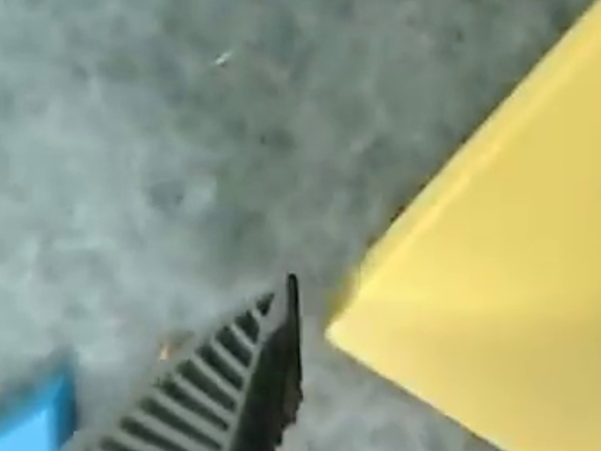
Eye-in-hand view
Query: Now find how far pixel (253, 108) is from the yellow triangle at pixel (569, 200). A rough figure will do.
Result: 2 inches
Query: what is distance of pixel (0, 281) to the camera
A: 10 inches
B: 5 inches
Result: B
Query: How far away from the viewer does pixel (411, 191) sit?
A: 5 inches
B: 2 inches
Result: A
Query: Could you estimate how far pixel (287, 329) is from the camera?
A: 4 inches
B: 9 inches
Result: A
